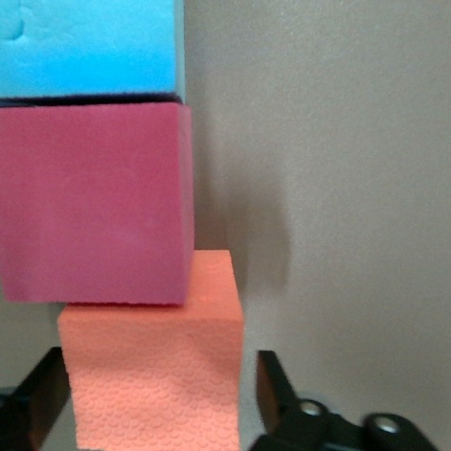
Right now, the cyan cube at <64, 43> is 13 centimetres from the gripper tips.
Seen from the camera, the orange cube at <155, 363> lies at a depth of 12 centimetres.
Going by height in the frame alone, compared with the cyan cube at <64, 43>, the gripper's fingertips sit lower.
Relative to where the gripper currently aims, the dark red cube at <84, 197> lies 2 centimetres left and 8 centimetres up.
